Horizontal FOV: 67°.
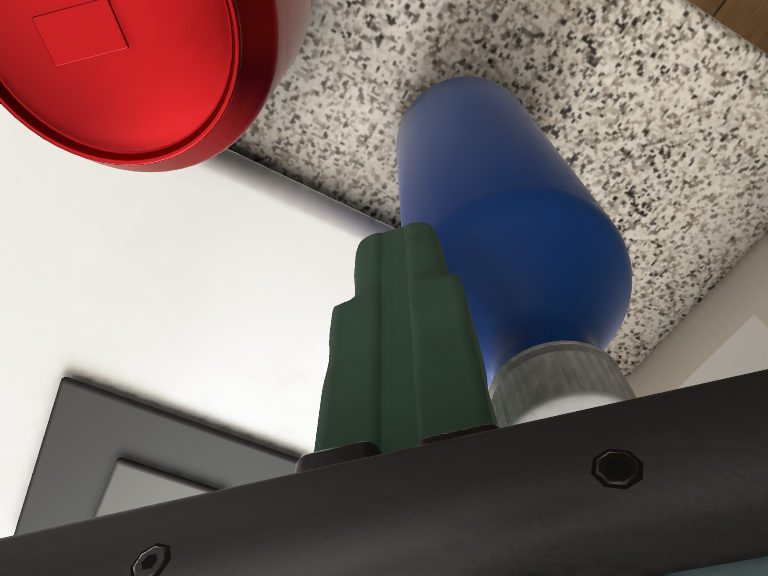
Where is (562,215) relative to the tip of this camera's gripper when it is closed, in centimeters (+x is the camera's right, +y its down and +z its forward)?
(4.5, -1.3, 1.2)

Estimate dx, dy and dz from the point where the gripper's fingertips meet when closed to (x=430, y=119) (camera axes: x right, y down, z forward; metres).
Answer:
(0.015, -0.067, 0.105)

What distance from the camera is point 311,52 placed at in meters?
0.295

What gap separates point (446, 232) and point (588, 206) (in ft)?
0.138

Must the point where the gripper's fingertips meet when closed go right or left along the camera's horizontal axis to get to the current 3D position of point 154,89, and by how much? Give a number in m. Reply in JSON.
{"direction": "left", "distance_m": 0.076}

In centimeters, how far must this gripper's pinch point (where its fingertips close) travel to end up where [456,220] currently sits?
2.8

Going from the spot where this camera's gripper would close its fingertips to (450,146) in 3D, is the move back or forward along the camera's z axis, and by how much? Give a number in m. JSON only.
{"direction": "forward", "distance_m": 0.065}

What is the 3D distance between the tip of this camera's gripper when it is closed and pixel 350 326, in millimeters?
42

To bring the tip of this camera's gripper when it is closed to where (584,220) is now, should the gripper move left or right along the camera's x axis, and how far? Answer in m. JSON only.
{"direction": "right", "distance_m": 0.052}

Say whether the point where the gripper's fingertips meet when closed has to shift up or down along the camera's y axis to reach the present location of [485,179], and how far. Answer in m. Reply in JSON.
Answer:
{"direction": "up", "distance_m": 0.027}

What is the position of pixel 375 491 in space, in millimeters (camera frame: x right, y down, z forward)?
(-1, 22, 63)

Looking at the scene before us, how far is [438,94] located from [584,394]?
0.195m

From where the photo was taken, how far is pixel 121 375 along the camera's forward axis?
37.7cm

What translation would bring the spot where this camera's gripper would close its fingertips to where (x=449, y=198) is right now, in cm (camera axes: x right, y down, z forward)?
(1.5, -2.1, 3.1)

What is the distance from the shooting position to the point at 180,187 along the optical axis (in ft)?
1.014

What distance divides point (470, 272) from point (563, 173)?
5.3 centimetres

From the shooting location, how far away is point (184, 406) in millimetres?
391

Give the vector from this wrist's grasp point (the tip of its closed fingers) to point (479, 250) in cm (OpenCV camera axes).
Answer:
(2.2, -0.4, 1.2)

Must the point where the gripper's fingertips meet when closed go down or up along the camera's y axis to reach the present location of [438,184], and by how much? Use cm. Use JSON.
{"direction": "up", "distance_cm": 2.8}

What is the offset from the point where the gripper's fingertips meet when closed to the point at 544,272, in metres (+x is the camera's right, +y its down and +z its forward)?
(0.038, 0.003, 0.005)
